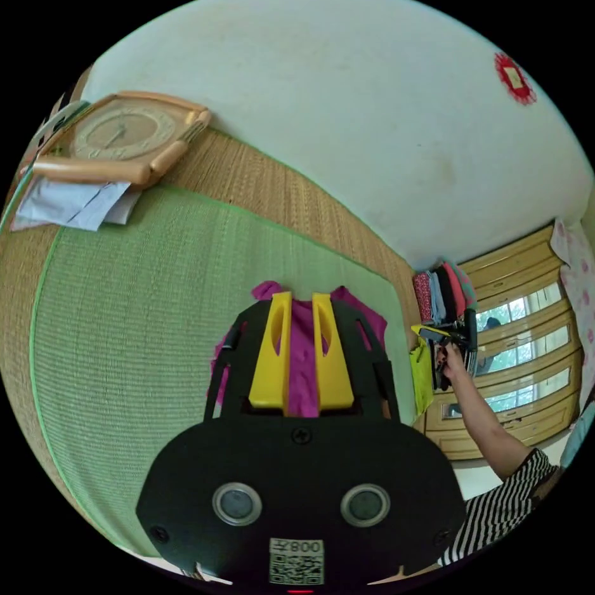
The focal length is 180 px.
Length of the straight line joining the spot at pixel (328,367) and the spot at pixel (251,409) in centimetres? 3.7 centimeters
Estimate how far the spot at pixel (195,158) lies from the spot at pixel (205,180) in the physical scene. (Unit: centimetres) 8.1 centimeters
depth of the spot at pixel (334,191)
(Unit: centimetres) 62.4 centimeters
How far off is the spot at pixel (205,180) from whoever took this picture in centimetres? 31.5 centimeters
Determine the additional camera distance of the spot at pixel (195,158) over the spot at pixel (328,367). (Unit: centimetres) 23.3 centimeters
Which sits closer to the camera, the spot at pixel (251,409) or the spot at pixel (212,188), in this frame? the spot at pixel (251,409)
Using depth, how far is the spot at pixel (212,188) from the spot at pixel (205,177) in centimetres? 3.9 centimeters
